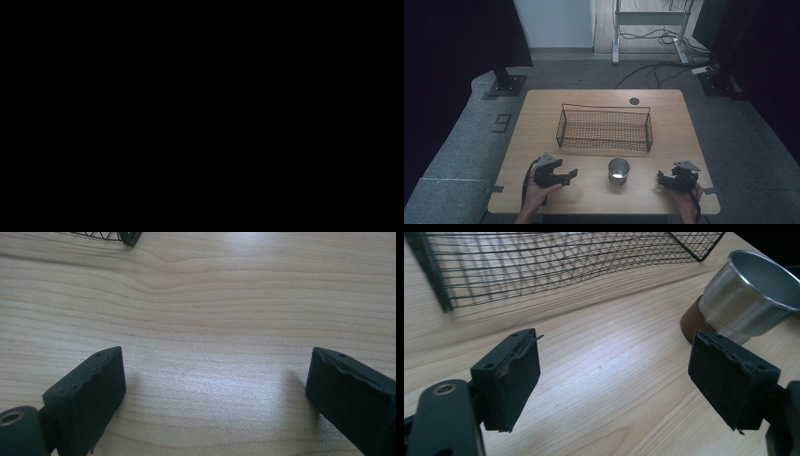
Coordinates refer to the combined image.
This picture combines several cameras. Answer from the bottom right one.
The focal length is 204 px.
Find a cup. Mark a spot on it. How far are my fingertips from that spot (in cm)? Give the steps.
Where the fingertips would meet: pixel (620, 347), depth ~ 11.2 cm
Cup: pixel (749, 297), depth ~ 16.2 cm
Ahead = object depth - fingertip depth = 16.2 - 11.2 = 5.0 cm
Right of the fingertips ~ 10.9 cm
Down from the fingertips ~ -3.9 cm
Straight-line distance = sqrt(ahead**2 + right**2 + down**2) = sqrt(5.0**2 + 10.9**2 + (-3.9)**2) = 12.6 cm
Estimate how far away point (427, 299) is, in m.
0.175
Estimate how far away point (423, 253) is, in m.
0.119
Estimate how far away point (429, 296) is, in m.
0.177
